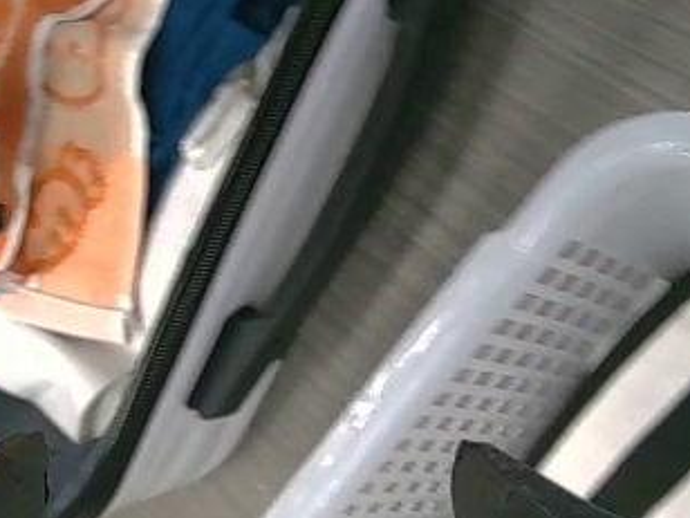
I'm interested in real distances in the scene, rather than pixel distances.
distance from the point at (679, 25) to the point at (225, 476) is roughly two hundred eighty-six millimetres
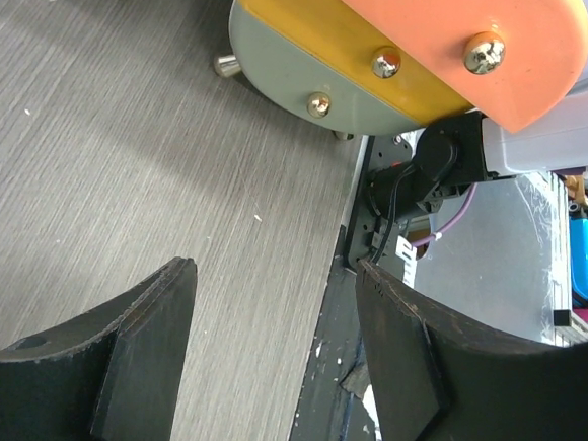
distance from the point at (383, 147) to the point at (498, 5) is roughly two hundred seventy-nine millimetres
